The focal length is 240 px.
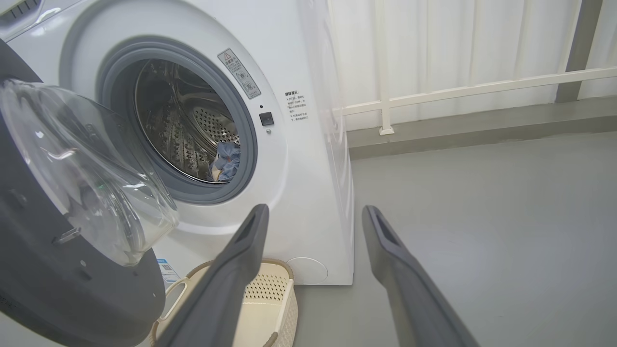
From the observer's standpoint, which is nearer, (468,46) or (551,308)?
(551,308)

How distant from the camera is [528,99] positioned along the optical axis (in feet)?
3.46

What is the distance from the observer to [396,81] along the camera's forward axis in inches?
40.89

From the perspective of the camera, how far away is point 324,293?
58.6 cm

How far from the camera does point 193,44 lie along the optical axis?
35.7 cm

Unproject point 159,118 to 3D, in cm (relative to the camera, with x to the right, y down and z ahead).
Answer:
(-41.2, -15.5, 65.2)

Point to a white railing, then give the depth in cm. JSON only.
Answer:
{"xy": [458, 91], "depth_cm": 101.7}

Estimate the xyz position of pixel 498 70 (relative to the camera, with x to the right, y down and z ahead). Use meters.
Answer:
(0.811, -0.440, 0.970)

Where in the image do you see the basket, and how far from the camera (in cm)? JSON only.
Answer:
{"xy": [270, 294], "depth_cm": 58.3}

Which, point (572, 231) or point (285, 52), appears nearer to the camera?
point (285, 52)

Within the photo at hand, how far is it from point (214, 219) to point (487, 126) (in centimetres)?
118.9

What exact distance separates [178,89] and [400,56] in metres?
0.86

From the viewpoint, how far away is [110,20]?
351 mm

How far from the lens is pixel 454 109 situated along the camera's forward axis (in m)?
1.13

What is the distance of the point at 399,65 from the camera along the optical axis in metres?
1.00

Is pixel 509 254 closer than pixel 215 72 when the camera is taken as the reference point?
No

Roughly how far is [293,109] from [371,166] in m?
0.79

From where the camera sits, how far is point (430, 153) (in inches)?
42.71

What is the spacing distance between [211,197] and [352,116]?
0.83m
